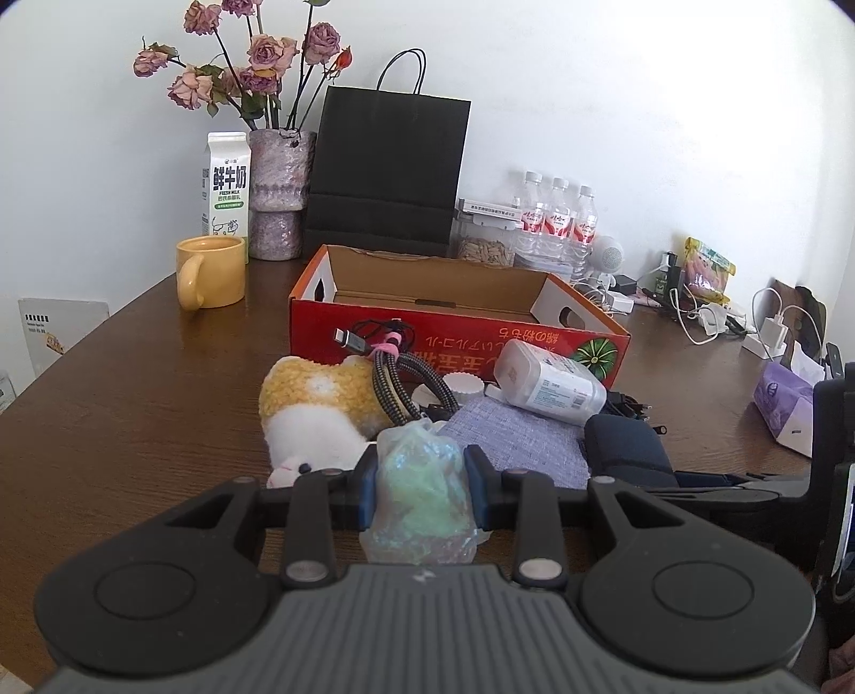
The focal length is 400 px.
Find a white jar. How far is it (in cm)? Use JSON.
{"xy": [551, 382], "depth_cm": 29.8}
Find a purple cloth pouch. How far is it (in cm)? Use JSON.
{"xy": [519, 449], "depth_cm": 23.3}
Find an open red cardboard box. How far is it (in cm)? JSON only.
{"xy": [460, 326], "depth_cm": 33.6}
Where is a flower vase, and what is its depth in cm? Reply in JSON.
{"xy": [278, 192], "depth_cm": 60.7}
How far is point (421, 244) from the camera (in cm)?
67.7
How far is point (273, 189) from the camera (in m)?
0.600
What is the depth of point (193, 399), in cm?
28.6
